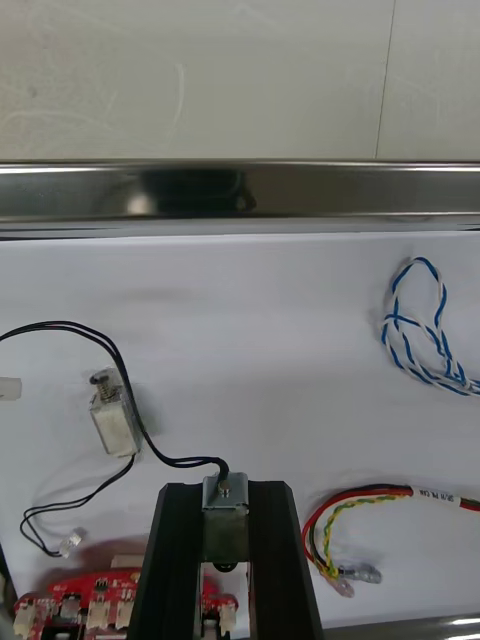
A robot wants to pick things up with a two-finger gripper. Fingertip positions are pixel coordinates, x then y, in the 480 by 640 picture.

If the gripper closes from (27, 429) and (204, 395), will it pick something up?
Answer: Yes

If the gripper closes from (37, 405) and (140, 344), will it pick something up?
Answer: No

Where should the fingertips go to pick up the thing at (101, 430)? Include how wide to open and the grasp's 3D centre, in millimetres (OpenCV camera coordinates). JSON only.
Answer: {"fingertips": [[67, 425], [167, 396]], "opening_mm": 35, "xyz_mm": [-38, 34, 132]}

